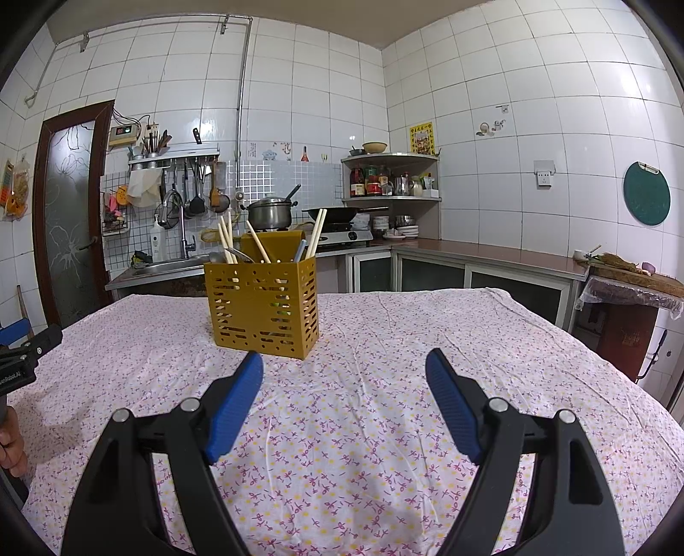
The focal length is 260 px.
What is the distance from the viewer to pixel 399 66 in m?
1.825

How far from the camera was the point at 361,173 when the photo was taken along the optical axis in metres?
1.943

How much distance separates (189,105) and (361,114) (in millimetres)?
1418

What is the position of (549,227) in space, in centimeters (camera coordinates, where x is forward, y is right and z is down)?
(119.8, 123.9, -32.1)

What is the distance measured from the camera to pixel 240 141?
4.892 feet

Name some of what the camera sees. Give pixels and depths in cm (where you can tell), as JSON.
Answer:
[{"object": "flowered tablecloth", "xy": [384, 342], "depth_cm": 38.4}, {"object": "corner shelf", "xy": [391, 180], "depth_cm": 199.3}, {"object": "yellow slotted utensil holder", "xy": [263, 306], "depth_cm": 34.2}, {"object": "spoon", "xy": [216, 257]}, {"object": "wok", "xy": [331, 211]}, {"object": "side table", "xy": [627, 335]}]

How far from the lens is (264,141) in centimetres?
159.0

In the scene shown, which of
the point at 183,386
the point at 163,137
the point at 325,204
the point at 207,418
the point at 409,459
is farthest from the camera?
the point at 325,204

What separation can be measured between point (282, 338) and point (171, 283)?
0.949m

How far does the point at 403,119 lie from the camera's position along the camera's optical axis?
6.474 feet

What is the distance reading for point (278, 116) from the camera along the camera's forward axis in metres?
1.597

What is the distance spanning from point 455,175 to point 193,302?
1845mm

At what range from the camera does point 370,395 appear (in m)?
0.264

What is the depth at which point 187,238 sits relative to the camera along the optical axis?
4.448 feet

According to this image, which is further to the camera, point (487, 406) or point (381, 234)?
point (381, 234)

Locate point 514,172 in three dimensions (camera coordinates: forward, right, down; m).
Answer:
(1.313, 1.101, -0.697)

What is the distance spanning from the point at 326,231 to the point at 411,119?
1.361 metres

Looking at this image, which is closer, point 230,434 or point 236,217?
point 230,434
